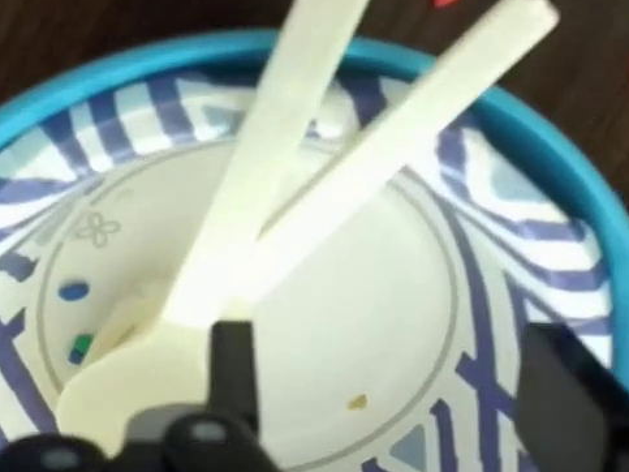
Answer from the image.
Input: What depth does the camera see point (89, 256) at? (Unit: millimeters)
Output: 212 millimeters
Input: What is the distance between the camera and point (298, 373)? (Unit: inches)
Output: 9.1 inches
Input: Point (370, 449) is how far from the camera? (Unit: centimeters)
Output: 23.8 centimeters
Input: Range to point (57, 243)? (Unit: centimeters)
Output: 20.6 centimeters
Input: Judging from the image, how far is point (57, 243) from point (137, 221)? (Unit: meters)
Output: 0.018 meters
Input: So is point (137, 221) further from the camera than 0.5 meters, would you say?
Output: No
